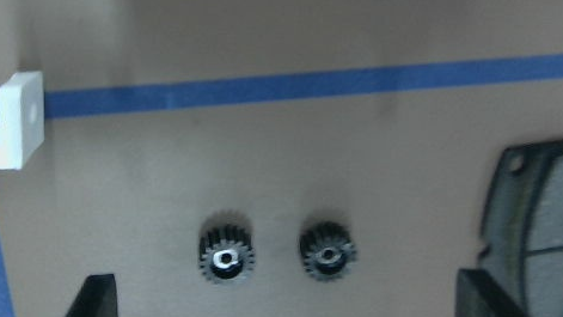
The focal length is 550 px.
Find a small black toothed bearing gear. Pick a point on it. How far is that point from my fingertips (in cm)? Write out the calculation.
Where the fingertips would meet: pixel (282, 283), depth ≈ 16.0 cm
Small black toothed bearing gear: pixel (328, 250), depth ≈ 24.6 cm
Ahead = object depth - fingertip depth = 24.6 - 16.0 = 8.6 cm
Right of the fingertips ≈ 2.6 cm
Down from the fingertips ≈ 1.7 cm
Total distance = sqrt(ahead^2 + right^2 + down^2) = sqrt(8.6^2 + 2.6^2 + 1.7^2) = 9.1 cm
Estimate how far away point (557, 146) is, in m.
0.240
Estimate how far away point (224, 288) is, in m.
0.249
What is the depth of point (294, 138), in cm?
23.0
